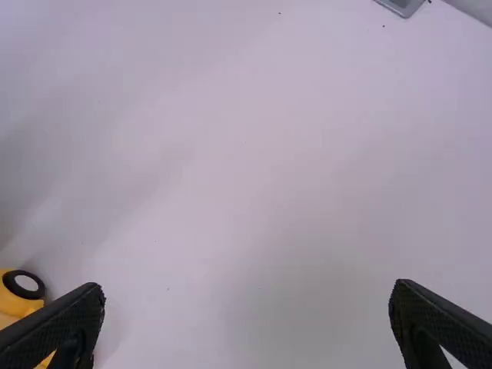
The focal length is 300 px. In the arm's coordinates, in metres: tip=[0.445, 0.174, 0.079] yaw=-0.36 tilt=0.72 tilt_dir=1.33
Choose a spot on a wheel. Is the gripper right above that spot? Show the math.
Wheel: at (23, 284)
Where the gripper would land: (268, 282)
Offset right in the picture: about -0.171 m
Offset up in the picture: about 0.000 m
Picture right, in the arm's axes = (cos(yaw), sin(yaw)) = (cos(-0.36), sin(-0.36)) = (0.936, -0.352)
Picture up, in the arm's axes = (-sin(yaw), cos(yaw)) = (0.352, 0.936)
Move = offset right * picture right + offset up * picture up = -0.171 * (0.936, -0.352) + 0.000 * (0.352, 0.936) = (-0.160, 0.060) m
Goal = tip + move = (0.445, 0.174) + (-0.160, 0.060) = (0.285, 0.234) m
Distance to move = sqrt((-0.160)^2 + 0.060^2) = 0.171 m
Lined up (within 0.02 m)? 0.171 >= 0.02, so no
